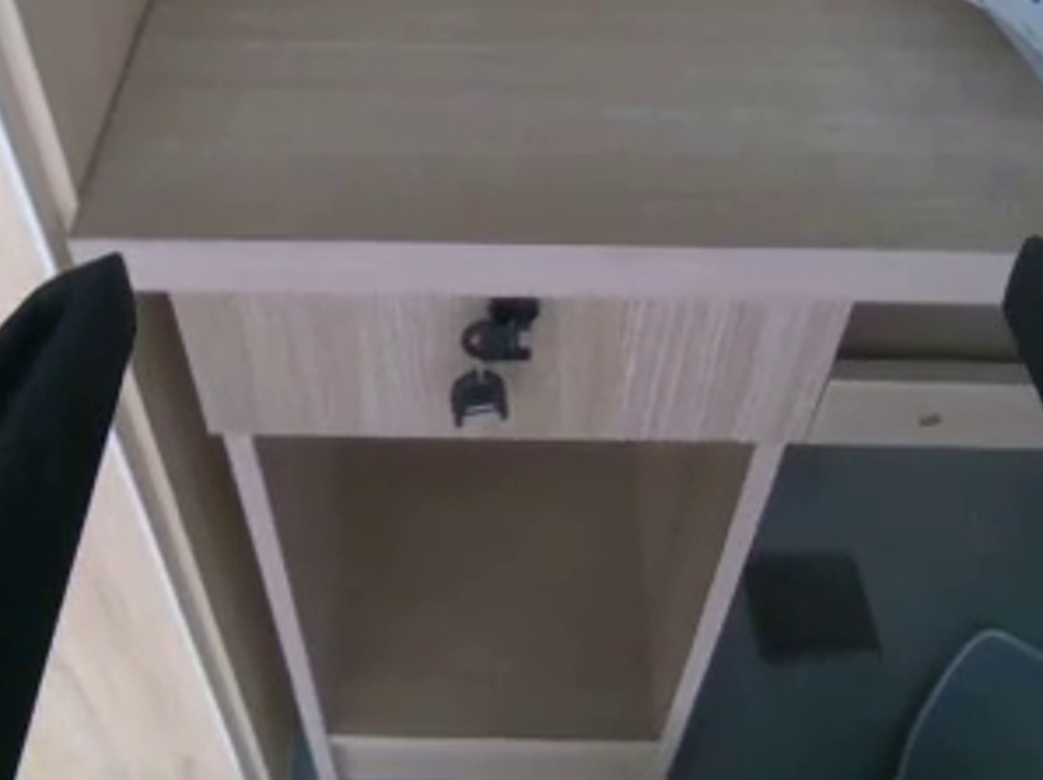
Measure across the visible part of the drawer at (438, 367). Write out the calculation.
True span ~ 28.8 cm
Endpoints: (193, 364), (826, 372)
Span in the image = sqrt((826 - 193)**2 + (372 - 364)**2) = 633 px
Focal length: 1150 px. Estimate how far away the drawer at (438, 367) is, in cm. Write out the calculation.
Depth = focal length * true span / span in the image = 1150 * 28.8 / 633 = 52.3 cm
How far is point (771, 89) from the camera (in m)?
0.51
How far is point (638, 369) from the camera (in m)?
0.52
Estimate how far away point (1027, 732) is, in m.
1.04
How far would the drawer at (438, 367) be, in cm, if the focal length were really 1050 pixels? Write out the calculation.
Depth = focal length * true span / span in the image = 1050 * 28.8 / 633 = 47.8 cm
